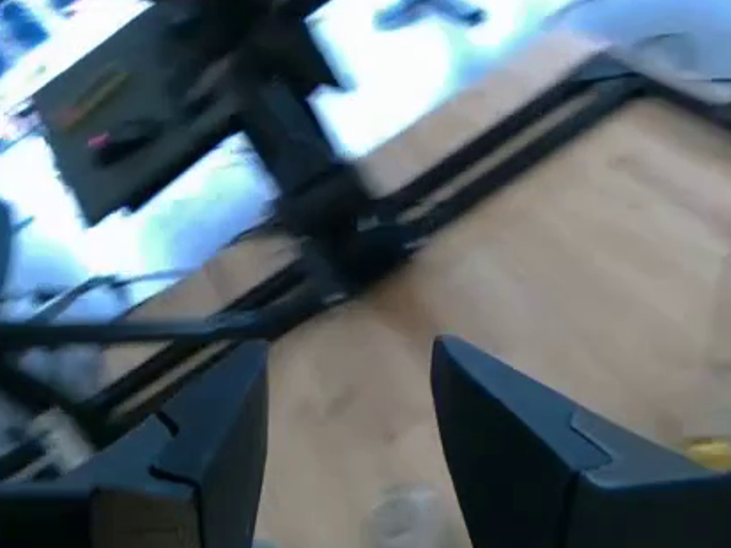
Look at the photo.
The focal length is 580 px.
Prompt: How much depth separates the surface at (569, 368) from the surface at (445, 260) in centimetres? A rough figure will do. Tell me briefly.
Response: 11 cm, approximately.

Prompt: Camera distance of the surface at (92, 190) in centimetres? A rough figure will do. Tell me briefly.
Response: I'd say 89 cm.

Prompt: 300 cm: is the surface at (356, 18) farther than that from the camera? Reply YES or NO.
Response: NO

